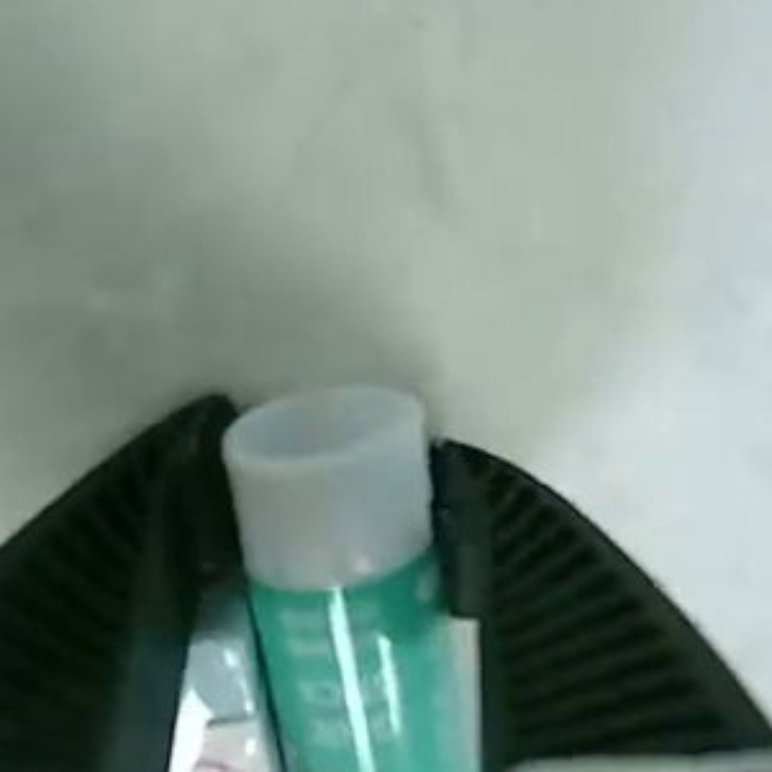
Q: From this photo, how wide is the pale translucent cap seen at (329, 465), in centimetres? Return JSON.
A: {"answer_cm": 2.0}
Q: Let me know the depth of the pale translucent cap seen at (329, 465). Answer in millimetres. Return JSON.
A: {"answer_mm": 111}
